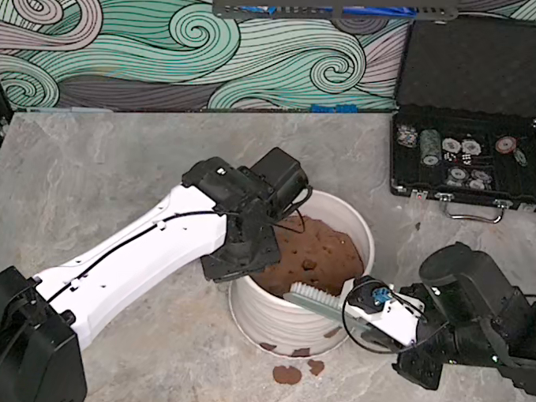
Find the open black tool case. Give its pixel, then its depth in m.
(468, 135), 1.191 m
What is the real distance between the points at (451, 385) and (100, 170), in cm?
73.1
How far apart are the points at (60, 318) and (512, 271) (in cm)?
80.9
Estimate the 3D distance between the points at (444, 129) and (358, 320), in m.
0.659
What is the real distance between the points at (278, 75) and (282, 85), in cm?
3.4
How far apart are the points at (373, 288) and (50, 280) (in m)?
0.315
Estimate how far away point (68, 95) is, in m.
1.239
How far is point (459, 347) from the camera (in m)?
0.574
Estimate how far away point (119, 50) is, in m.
1.166
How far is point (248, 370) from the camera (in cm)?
88.1
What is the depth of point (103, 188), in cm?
111.0
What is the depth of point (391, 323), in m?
0.608
